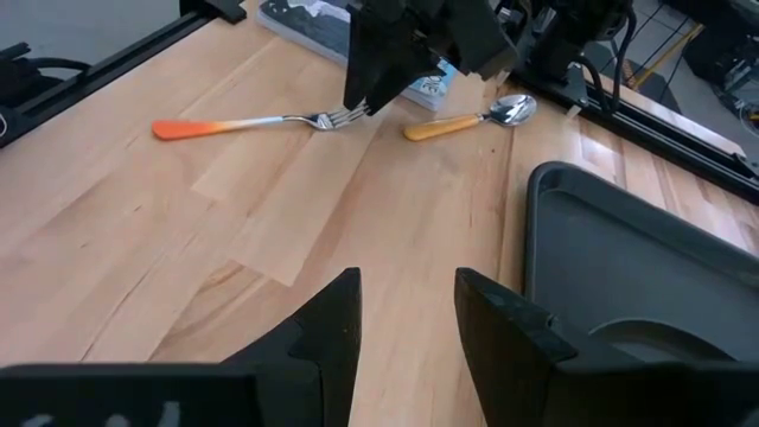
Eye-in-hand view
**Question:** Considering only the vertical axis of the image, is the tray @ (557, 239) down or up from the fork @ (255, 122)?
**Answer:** down

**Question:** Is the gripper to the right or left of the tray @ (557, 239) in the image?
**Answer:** left

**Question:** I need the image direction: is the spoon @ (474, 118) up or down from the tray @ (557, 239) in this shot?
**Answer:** up

